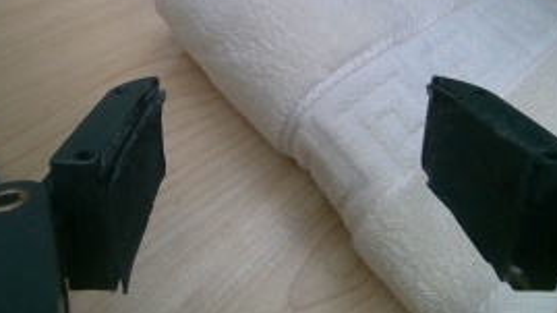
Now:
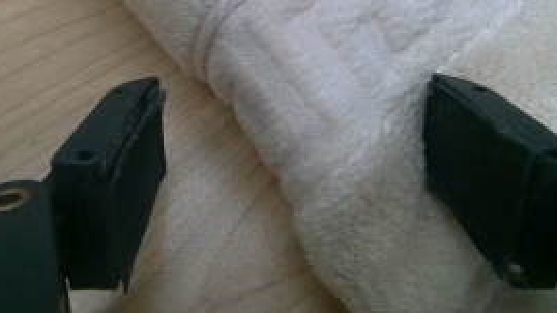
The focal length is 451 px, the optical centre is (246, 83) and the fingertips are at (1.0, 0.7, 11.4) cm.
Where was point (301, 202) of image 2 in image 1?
[355, 227]
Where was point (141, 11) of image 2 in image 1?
[248, 113]
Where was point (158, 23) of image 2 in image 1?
[259, 120]
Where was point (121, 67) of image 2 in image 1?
[229, 151]
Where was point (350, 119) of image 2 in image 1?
[380, 174]
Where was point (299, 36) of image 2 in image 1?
[344, 125]
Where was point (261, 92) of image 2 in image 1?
[324, 160]
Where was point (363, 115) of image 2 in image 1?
[389, 171]
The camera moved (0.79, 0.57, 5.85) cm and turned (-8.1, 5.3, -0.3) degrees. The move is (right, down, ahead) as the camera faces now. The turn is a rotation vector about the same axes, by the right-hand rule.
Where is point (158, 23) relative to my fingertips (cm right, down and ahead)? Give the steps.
In image 1: (259, 120)
Lens distortion: small
Corrected for the turn = (259, 120) rotated by (8.1, -5.3, 0.3) degrees = (217, 56)
Shift in x = 217 − 158 = 59 px
Pixels from centre = 217 − 246 = -29 px
Depth = (focal length × move right − pixels from centre × move ahead) ÷ shift = (451 × 0.79 − (-29) × 5.85) ÷ 59 = (356.29 − (-169.65)) ÷ 59 = 525.94 ÷ 59 = 8.9 cm
Right of the camera = (x − centre x) × depth ÷ focal length = (158 − 246) × 8.9 ÷ 451 = -1.7 cm
Down from the camera = (y − centre y) × depth ÷ focal length = (23 − 83) × 8.9 ÷ 451 = -1.2 cm
Offset = (right, down, depth) − fingertips = (-1.7, -1.2, 8.9) − (1.0, 0.7, 11.4) = (-2.7, -1.9, -2.5) cm
Between the fingers? no
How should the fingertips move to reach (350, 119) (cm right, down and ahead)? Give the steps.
In image 1: (380, 174)
Lens distortion: small
Corrected for the turn = (380, 174) rotated by (8.1, -5.3, 0.3) degrees = (333, 108)
Shift in x = 333 − 350 = -17 px
Pixels from centre = 333 − 246 = 87 px
Depth = (focal length × move right − pixels from centre × move ahead) ÷ shift = (451 × 0.79 − 87 × 5.85) ÷ (-17) = (356.29 − 508.95) ÷ (-17) = -152.66 ÷ (-17) = 9.0 cm
Right of the camera = (x − centre x) × depth ÷ focal length = (350 − 246) × 9.0 ÷ 451 = 2.1 cm
Down from the camera = (y − centre y) × depth ÷ focal length = (119 − 83) × 9.0 ÷ 451 = 0.7 cm
Offset = (right, down, depth) − fingertips = (2.1, 0.7, 9.0) − (1.0, 0.7, 11.4) = (1.1, 0.0, -2.4) cm
Between the fingers? yes
